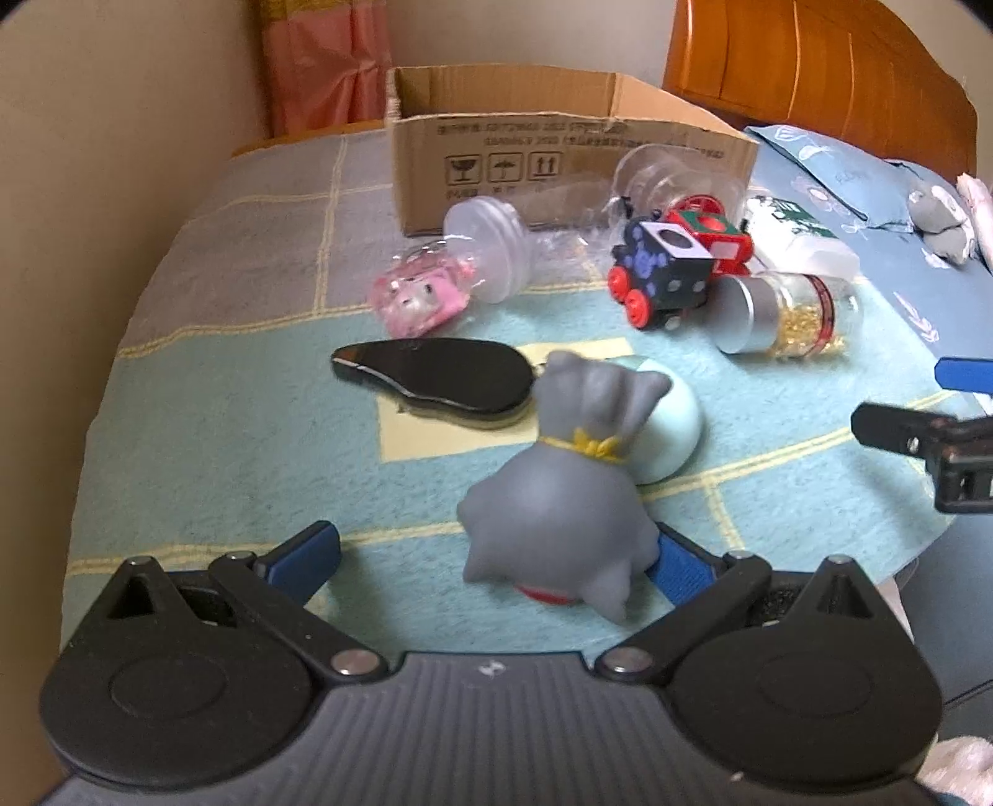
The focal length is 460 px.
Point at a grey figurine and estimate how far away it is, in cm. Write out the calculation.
Pixel: (559, 515)
Edge pixels: (540, 591), (605, 361)
Size in pixels = √((605 - 540)² + (591 - 361)²) = 239 px
Physical size ≈ 6.5 cm
Distance = focal length × physical size / size in pixels = 460 × 6.5 / 239 = 12.5 cm
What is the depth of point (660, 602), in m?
0.137
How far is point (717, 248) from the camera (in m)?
0.204
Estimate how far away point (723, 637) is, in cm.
6.0
